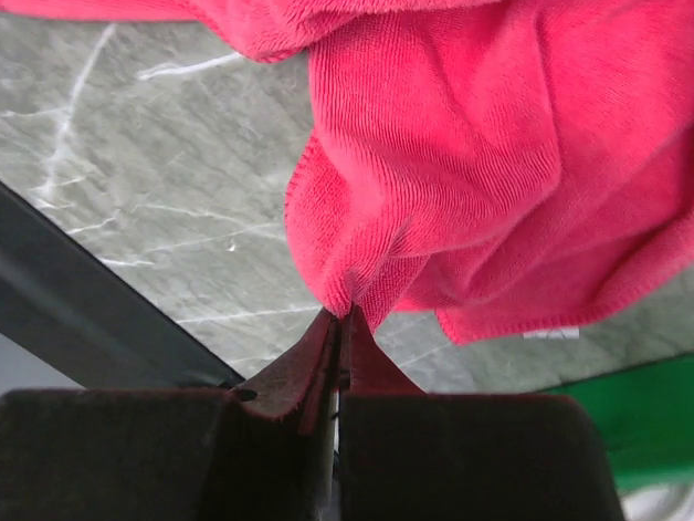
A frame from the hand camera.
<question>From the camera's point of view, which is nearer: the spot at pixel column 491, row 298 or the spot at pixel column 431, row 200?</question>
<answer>The spot at pixel column 431, row 200.</answer>
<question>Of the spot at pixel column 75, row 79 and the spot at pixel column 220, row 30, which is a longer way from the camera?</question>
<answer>The spot at pixel column 75, row 79.</answer>
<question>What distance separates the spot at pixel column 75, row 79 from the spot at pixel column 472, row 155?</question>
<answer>16.1 cm.</answer>
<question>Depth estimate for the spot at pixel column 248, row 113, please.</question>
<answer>17.3 cm.</answer>
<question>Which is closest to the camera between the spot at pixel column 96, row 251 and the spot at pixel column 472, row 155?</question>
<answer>The spot at pixel column 472, row 155.</answer>
